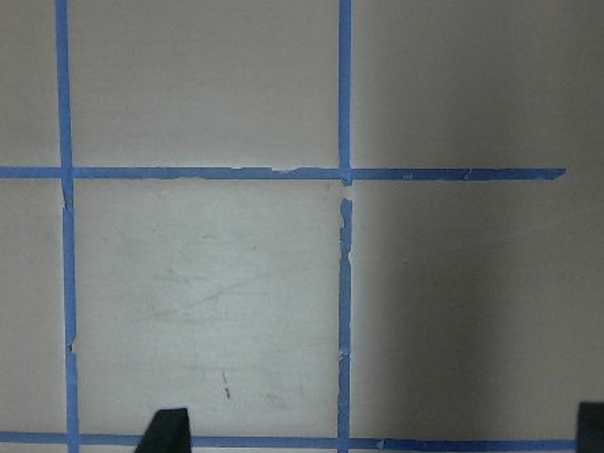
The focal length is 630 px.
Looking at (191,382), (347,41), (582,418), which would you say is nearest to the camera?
(582,418)

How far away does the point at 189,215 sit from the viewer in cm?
54.9

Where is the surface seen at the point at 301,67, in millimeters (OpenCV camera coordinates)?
(-1, -134, 525)

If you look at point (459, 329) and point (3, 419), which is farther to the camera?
point (3, 419)

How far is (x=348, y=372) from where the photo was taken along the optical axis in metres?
0.559

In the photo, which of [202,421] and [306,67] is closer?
[306,67]

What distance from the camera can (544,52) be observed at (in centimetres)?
51.0

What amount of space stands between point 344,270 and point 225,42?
0.218m

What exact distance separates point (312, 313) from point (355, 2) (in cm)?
26.8

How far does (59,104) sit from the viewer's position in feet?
1.782

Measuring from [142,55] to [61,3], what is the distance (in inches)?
3.14

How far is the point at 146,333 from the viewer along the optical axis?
1.859ft

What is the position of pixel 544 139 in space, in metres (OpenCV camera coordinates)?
(0.204, -0.073, 0.520)

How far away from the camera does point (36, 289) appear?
56.7 centimetres

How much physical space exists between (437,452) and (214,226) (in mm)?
280

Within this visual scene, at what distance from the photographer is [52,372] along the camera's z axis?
577mm

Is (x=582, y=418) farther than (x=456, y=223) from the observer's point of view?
No

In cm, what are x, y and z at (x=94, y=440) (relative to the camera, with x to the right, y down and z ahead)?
(-18.5, 19.0, 58.4)

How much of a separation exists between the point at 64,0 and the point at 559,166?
1.445ft

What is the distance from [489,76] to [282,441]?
364 mm

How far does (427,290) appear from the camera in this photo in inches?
21.44

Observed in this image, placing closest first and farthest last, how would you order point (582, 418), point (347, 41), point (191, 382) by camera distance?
point (582, 418)
point (347, 41)
point (191, 382)

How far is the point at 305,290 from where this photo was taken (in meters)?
0.552
